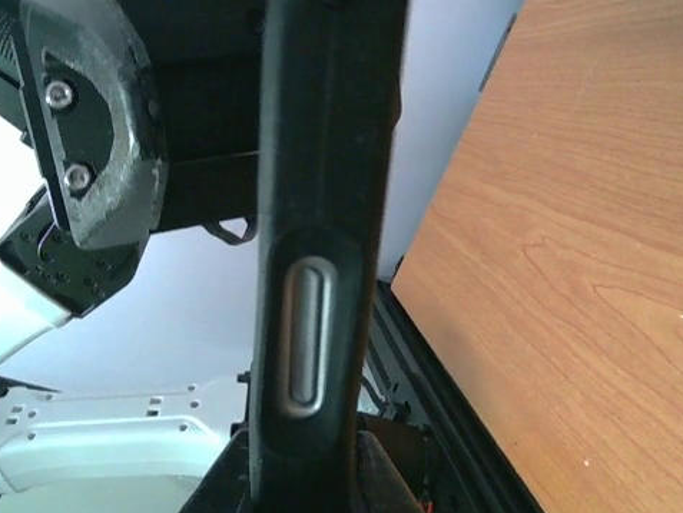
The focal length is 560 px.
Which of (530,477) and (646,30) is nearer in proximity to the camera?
(530,477)

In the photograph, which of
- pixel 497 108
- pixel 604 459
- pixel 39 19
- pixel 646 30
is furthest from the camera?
pixel 497 108

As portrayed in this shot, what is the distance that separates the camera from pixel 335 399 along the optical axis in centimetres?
6.2

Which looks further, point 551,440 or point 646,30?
point 646,30

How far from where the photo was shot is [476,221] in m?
0.51

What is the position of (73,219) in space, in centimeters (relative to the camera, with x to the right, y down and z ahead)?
(-7.4, -1.0, 14.9)

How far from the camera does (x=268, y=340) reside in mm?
60

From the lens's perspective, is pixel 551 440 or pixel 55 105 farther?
pixel 551 440

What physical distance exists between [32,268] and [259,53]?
18.0 centimetres

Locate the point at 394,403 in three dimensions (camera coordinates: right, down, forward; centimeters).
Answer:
(4.7, 13.4, 51.4)

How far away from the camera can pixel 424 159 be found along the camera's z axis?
2.228ft

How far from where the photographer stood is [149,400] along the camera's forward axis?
38.6 centimetres

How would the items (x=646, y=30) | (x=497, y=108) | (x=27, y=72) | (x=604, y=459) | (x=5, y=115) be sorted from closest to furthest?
(x=27, y=72)
(x=5, y=115)
(x=604, y=459)
(x=646, y=30)
(x=497, y=108)

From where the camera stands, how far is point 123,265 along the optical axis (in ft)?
0.89

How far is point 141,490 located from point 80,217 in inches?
33.88

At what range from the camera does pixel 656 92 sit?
0.35 meters

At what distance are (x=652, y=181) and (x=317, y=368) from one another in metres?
0.33

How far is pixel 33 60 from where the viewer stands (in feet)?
0.45

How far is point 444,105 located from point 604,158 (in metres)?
0.31

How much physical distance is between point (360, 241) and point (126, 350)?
71.5 cm

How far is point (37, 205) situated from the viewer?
0.26 metres

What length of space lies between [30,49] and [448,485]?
36.5cm

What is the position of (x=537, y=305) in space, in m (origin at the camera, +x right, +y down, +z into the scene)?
(0.133, 0.034, 0.391)
